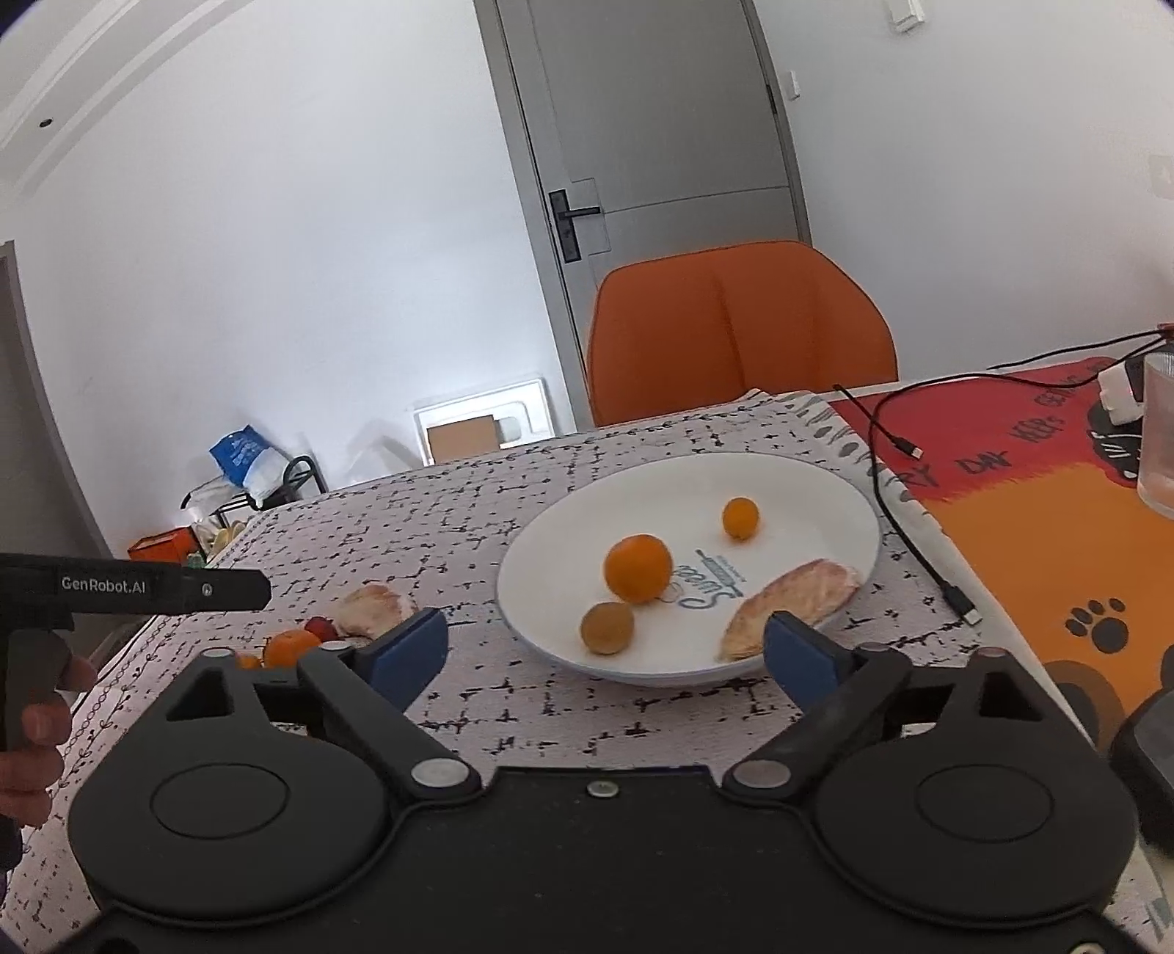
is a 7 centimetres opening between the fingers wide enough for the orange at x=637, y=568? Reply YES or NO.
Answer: YES
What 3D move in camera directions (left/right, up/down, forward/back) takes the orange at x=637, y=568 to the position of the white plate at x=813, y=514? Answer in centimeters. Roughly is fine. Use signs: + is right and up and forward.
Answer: [11, 3, 3]
